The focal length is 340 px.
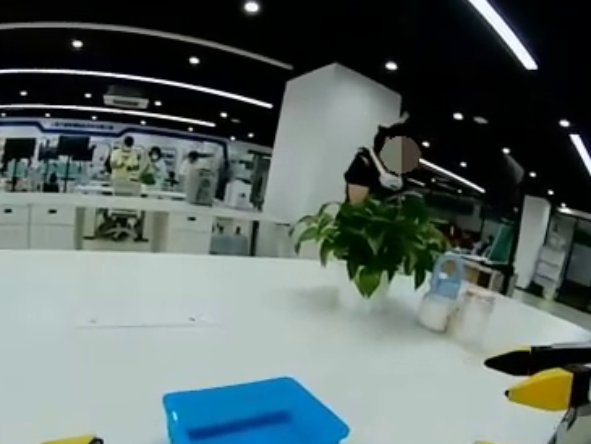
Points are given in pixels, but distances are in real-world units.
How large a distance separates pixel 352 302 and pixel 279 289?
0.214 m

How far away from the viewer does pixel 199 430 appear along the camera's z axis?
31.5 centimetres

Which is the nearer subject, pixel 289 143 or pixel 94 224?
pixel 289 143

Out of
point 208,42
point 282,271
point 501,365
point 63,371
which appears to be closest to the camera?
point 501,365

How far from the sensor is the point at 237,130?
5.978 metres

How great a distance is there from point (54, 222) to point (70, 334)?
2.260 m

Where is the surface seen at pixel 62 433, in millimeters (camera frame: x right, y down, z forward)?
(-253, 214, 249)

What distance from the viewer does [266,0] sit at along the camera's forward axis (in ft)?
8.375

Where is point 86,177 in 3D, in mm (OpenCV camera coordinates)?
(-3377, -857, 4819)

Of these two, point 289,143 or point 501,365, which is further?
point 289,143

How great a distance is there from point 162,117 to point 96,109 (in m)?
1.293

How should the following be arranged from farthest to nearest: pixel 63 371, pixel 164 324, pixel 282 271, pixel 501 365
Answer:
pixel 282 271 > pixel 164 324 > pixel 63 371 > pixel 501 365

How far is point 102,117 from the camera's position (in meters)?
5.250

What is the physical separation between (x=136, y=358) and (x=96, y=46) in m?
4.417

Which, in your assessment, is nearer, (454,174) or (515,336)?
(515,336)

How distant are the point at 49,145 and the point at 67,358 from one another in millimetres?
6094

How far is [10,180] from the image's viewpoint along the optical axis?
389.8 cm

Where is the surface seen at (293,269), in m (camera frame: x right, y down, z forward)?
(-0.006, 0.175, 1.243)

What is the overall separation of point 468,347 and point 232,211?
2734 millimetres

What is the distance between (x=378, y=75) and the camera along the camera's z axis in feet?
11.509

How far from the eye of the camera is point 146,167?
5.071 m

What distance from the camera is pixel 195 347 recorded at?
52.4cm

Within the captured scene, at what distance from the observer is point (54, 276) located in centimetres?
70.2
